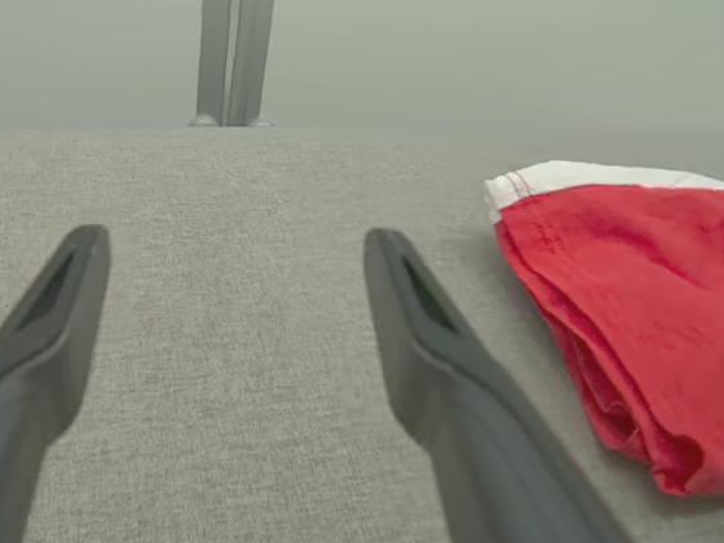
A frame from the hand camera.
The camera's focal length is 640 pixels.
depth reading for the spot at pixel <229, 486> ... 21cm
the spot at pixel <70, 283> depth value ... 8cm
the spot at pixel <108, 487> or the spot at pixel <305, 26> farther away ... the spot at pixel <305, 26>
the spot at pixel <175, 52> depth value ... 67cm
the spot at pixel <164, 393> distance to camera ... 23cm
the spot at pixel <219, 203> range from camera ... 33cm
